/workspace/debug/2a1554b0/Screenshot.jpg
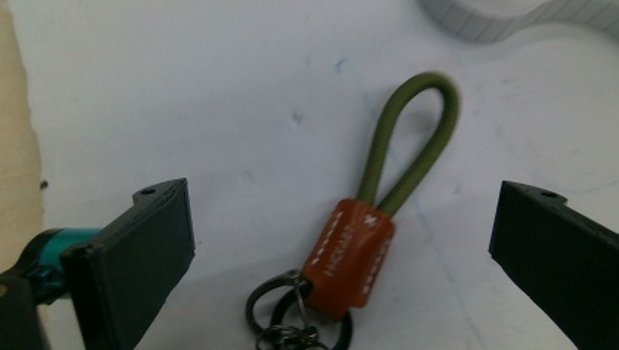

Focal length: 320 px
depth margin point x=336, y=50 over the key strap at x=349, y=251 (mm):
41
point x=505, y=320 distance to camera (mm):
121
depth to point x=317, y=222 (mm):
124
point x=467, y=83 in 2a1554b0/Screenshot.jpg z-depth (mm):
151
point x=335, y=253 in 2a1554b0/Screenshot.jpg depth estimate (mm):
108
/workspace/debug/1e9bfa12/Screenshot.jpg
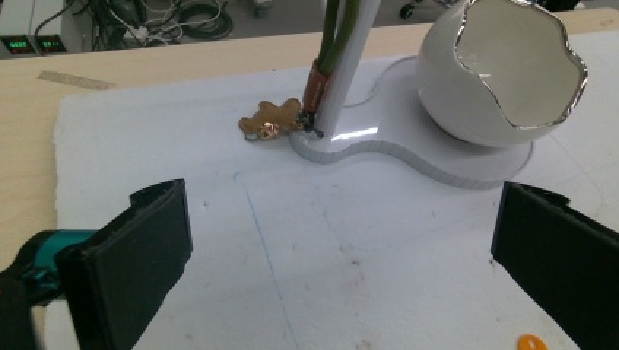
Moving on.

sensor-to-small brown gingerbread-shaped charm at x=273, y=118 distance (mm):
280
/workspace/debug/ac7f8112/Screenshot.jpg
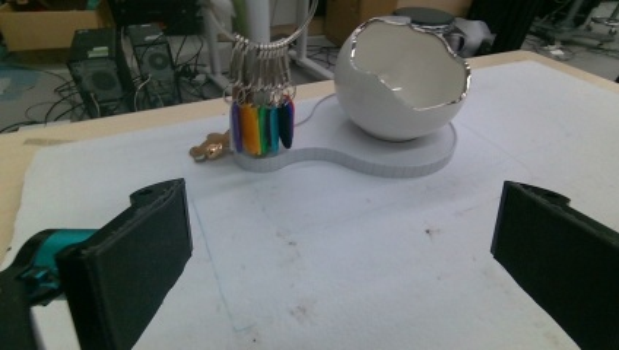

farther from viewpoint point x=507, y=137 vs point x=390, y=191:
point x=507, y=137
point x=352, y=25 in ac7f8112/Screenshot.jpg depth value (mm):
2242
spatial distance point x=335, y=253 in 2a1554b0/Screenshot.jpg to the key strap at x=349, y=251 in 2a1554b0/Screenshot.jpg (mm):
5
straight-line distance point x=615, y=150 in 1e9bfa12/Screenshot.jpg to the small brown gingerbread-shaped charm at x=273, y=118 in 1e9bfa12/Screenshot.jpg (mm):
380
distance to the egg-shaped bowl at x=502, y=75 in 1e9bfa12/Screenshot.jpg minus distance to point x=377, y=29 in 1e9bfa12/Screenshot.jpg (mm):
-126
